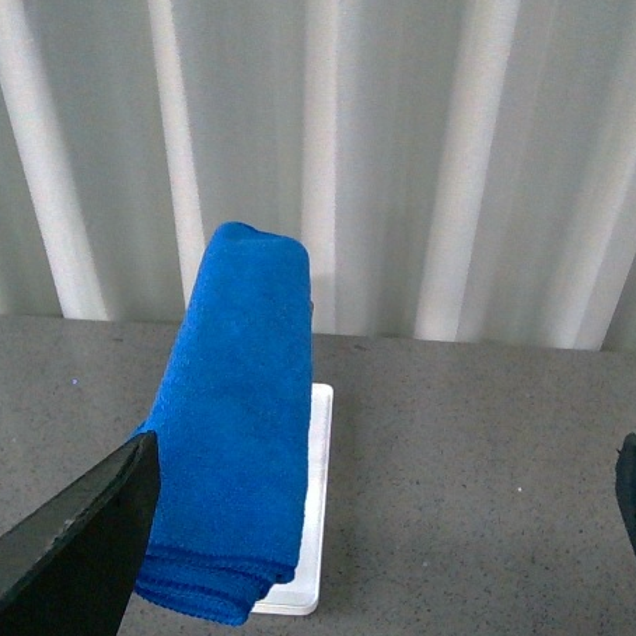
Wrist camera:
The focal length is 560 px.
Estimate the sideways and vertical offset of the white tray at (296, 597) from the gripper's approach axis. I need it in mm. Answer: Go 33 mm left and 271 mm down.
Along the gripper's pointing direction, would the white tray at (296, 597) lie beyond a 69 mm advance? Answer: yep
